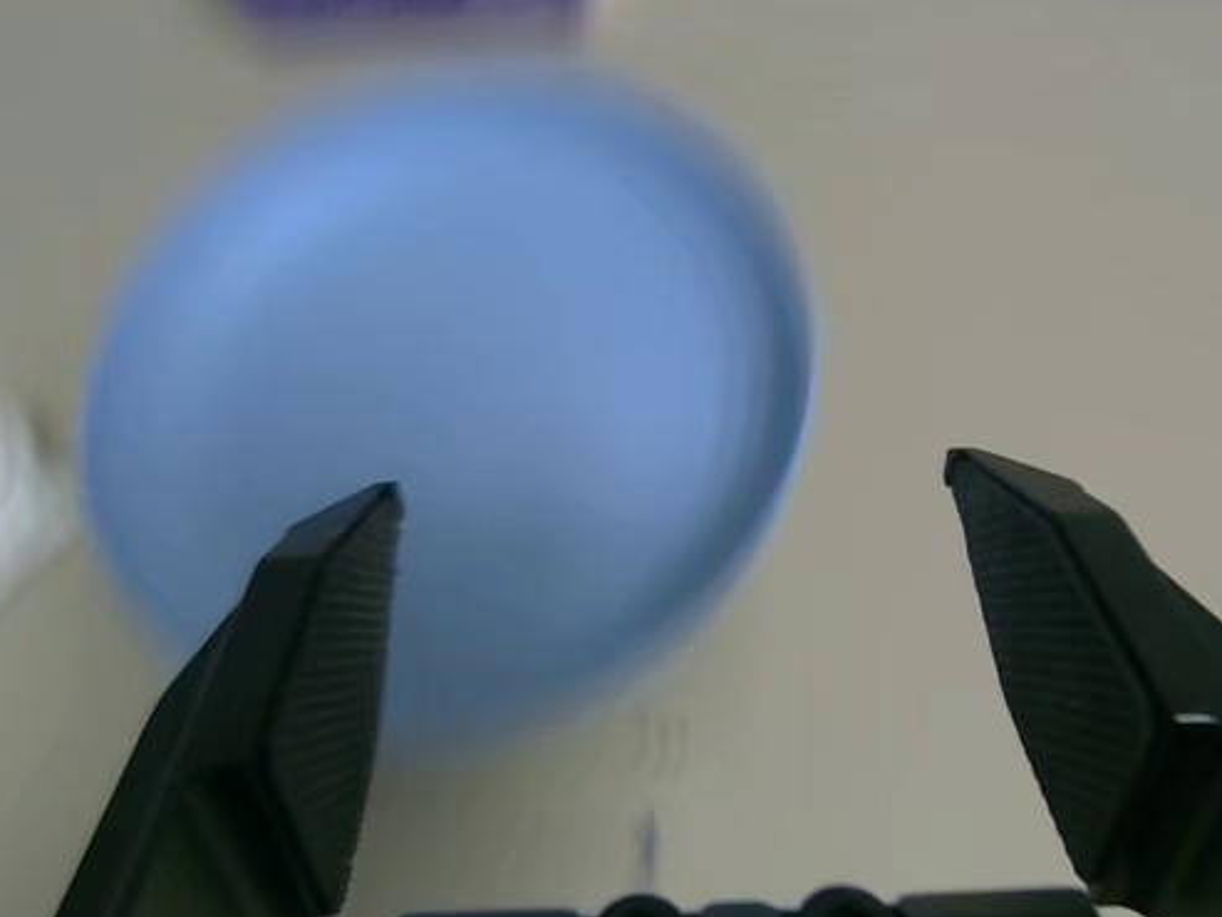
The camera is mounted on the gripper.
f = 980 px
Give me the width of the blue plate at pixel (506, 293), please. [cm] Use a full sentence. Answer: The width across the blue plate at pixel (506, 293) works out to 19.7 cm.
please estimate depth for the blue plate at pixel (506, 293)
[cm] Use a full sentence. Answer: The blue plate at pixel (506, 293) lies at roughly 28.9 cm from the camera.
